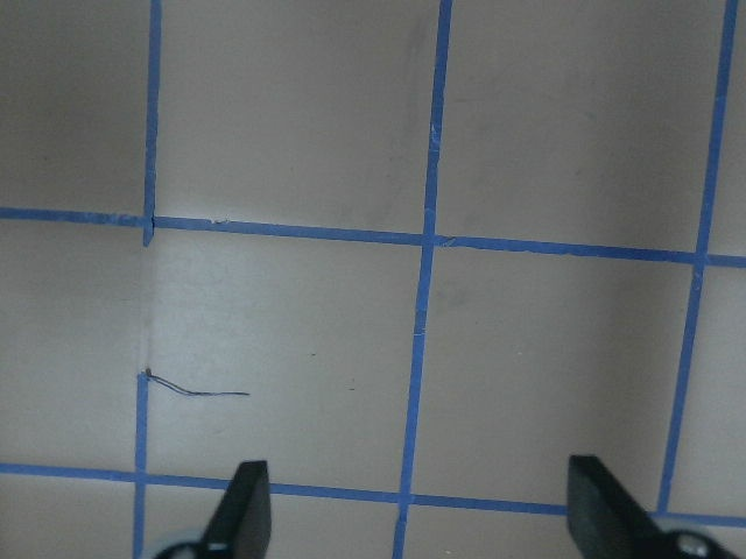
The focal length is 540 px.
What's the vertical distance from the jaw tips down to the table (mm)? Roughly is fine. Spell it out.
three hundred twenty-two millimetres
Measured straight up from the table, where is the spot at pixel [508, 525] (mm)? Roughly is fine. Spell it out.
zero millimetres
